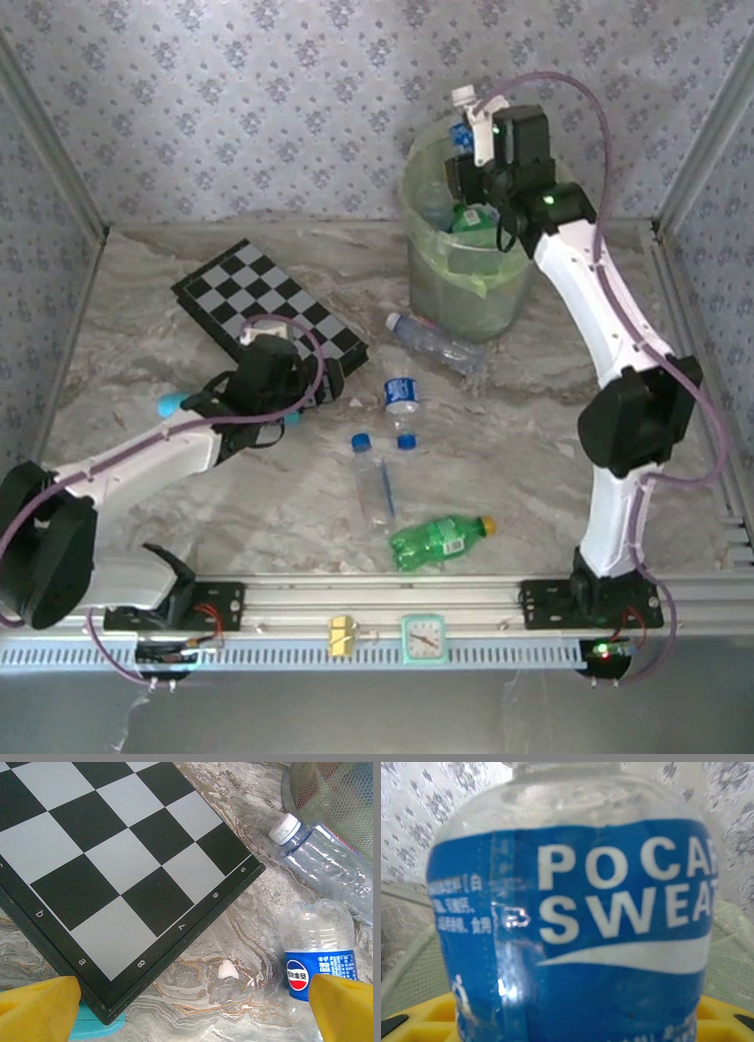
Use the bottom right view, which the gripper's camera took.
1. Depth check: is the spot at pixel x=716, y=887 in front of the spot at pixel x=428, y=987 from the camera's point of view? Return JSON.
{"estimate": false}
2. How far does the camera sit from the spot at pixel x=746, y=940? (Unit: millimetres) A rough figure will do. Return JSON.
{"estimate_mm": 168}
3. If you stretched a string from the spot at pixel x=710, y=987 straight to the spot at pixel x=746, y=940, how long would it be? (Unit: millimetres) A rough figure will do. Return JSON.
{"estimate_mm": 52}
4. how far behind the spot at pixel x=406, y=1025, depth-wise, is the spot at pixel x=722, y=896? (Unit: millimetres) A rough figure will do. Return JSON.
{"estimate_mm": 263}
